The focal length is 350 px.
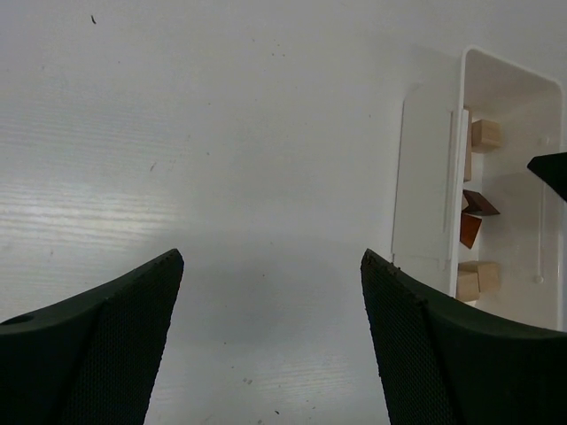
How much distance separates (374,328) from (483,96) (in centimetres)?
37.0

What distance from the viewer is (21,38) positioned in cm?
27.6

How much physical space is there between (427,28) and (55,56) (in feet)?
1.324

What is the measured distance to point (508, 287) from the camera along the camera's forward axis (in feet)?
1.269

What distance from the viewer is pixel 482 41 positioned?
455 millimetres

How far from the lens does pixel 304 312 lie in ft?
1.124

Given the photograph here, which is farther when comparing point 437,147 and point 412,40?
point 412,40

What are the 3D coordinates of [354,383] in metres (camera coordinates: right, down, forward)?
(0.073, 0.173, 0.357)

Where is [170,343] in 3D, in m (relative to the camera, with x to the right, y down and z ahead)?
(-0.097, 0.111, 0.298)

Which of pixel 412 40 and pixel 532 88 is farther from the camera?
pixel 412 40

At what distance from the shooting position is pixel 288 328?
336 millimetres

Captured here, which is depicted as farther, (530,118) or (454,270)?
(530,118)

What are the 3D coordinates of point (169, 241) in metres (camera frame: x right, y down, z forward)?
(-0.099, 0.022, 0.304)

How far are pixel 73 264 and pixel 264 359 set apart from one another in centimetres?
18.5

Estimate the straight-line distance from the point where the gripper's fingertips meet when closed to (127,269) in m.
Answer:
0.191

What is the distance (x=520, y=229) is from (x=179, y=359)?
37.7 centimetres

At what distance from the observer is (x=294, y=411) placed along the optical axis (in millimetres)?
332

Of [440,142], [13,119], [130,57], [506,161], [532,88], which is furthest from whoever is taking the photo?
[506,161]

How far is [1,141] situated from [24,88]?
0.046 metres

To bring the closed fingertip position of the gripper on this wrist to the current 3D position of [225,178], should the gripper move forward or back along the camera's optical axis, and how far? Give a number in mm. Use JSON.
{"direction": "forward", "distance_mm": 176}

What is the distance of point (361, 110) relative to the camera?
38.2cm

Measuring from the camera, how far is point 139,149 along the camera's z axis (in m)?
0.301

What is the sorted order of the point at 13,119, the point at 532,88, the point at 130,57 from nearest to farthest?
the point at 13,119 → the point at 130,57 → the point at 532,88

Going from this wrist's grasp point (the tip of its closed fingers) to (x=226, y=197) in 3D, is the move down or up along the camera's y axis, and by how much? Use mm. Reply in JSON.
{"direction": "up", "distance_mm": 34}

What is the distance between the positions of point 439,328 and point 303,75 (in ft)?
1.093

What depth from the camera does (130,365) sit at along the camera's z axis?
103mm

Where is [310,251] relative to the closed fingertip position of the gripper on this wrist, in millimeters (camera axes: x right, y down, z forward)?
(33, 19, 200)
